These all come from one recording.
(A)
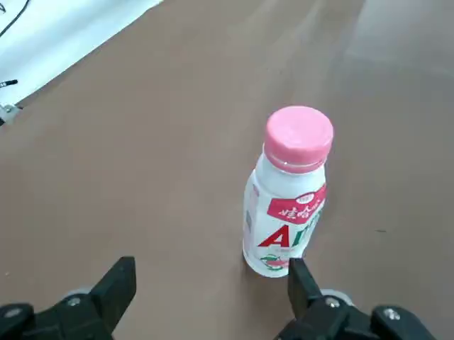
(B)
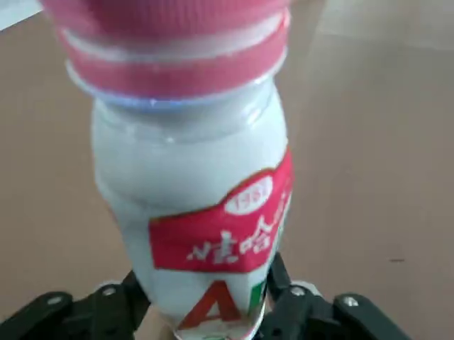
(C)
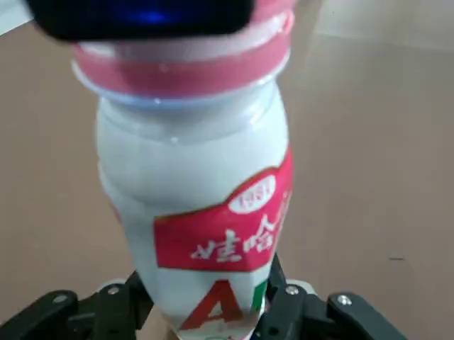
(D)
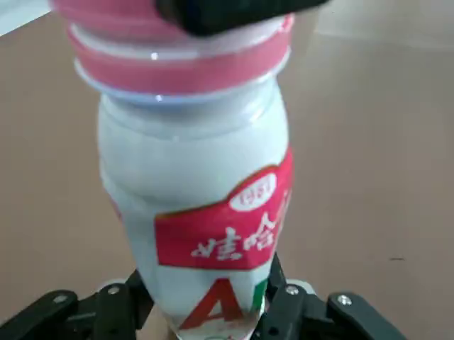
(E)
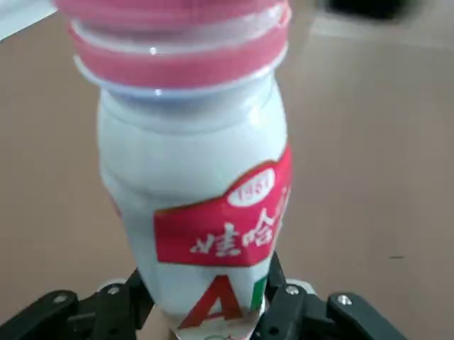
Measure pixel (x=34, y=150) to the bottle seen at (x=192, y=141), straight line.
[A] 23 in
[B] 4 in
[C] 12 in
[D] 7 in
[C] 12 in
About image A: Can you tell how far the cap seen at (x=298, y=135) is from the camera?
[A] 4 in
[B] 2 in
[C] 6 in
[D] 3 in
[C] 6 in
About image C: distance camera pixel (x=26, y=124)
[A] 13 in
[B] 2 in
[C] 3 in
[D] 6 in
[A] 13 in
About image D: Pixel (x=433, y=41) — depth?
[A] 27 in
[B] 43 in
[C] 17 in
[C] 17 in
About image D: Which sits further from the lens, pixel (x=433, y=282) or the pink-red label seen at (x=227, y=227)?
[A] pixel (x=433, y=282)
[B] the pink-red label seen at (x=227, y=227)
[A] pixel (x=433, y=282)
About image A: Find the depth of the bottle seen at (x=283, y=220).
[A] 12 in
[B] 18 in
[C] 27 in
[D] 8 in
[D] 8 in
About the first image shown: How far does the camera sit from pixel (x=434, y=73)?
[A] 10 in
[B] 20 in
[B] 20 in
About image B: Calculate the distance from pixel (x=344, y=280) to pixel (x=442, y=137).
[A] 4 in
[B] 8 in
[B] 8 in
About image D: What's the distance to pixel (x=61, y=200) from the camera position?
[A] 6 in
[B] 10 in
[B] 10 in
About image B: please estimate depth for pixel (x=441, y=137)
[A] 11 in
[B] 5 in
[A] 11 in
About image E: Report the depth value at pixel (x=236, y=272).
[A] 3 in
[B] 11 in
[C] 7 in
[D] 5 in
[A] 3 in
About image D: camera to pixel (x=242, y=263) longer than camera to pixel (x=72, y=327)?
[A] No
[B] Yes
[A] No
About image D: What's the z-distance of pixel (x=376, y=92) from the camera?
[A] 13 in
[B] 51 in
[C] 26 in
[A] 13 in
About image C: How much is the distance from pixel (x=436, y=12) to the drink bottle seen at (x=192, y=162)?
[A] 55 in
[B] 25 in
[B] 25 in
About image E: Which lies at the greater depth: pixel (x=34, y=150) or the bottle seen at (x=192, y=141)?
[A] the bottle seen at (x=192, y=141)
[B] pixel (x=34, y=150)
[B] pixel (x=34, y=150)
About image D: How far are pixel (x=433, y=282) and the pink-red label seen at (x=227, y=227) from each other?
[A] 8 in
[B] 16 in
[A] 8 in
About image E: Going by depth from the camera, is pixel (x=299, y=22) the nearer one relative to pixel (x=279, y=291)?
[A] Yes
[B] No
[B] No
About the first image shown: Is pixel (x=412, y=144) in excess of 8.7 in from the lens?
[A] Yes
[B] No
[A] Yes
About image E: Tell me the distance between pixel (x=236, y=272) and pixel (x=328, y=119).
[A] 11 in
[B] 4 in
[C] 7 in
[A] 11 in
